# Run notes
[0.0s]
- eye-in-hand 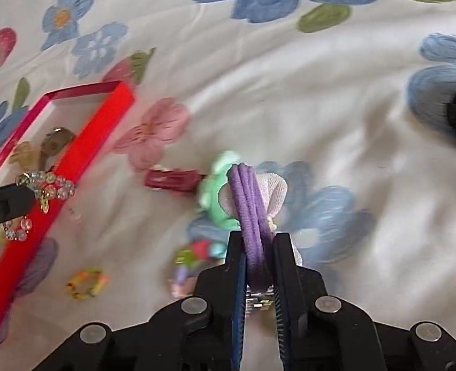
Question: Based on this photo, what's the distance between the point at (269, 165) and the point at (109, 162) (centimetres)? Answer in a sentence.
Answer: The distance of the point at (269, 165) from the point at (109, 162) is about 15.5 cm.

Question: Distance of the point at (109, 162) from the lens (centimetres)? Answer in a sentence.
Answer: The estimated depth of the point at (109, 162) from the camera is 28.8 cm.

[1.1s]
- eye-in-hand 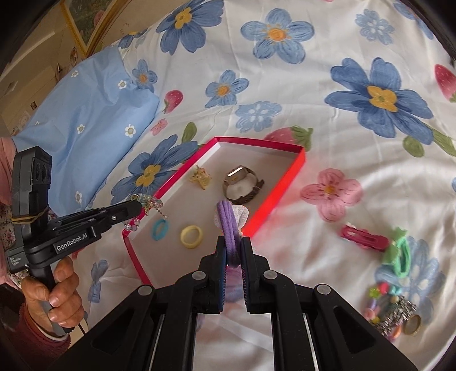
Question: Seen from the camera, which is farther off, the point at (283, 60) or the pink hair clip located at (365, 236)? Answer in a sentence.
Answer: Between the point at (283, 60) and the pink hair clip located at (365, 236), the greater distance from the camera belongs to the point at (283, 60).

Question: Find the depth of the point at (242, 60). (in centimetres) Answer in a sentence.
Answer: The range from the camera to the point at (242, 60) is 37.6 cm.

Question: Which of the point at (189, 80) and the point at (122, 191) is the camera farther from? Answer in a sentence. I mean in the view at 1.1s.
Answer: As for the point at (189, 80) and the point at (122, 191), the farther away is the point at (189, 80).

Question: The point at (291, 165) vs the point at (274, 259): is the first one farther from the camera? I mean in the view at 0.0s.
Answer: yes

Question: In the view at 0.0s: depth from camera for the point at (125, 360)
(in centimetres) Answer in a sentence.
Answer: The distance between the camera and the point at (125, 360) comes out to 6.5 cm.

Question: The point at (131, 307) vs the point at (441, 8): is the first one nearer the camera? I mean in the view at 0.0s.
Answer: yes

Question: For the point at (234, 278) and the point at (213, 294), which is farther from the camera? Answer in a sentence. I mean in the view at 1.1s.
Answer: Of the point at (234, 278) and the point at (213, 294), the one sitting further away is the point at (234, 278).

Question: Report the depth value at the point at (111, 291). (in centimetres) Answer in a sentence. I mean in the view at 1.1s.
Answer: The point at (111, 291) is at a depth of 19.5 cm.

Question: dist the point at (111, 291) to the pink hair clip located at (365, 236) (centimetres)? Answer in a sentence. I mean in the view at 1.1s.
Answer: The actual distance between the point at (111, 291) and the pink hair clip located at (365, 236) is close to 35.3 cm.

